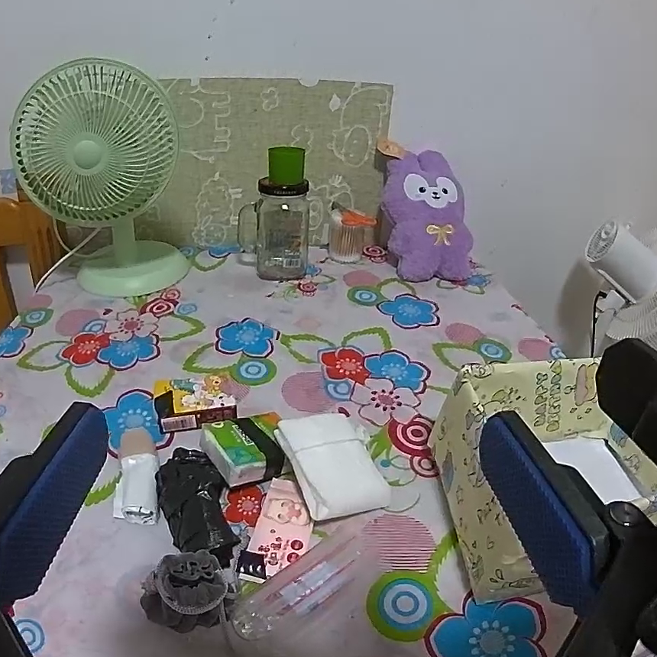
**If I drew a straight line from the white floor fan at (x=646, y=276) to the small toothpick jar at (x=348, y=238), how long would it be in millimetres? No need to be exact. Return JSON.**
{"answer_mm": 575}

**Tell me if the purple plush rabbit would slide into a 60 millimetres opening without touching the sides. Return JSON.**
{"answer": false}

**Depth comparison between the white floor fan at (x=646, y=276) and the flowered table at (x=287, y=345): which is farther? Return JSON.**
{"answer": "white floor fan"}

**The grey scrunchie or the black folded cloth: which one is nearer the camera? Return JSON.**
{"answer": "grey scrunchie"}

**Identify whichever of the green fan at (x=104, y=169) and the pink pouch lies farther from the camera. Return JSON.**
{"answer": "green fan"}

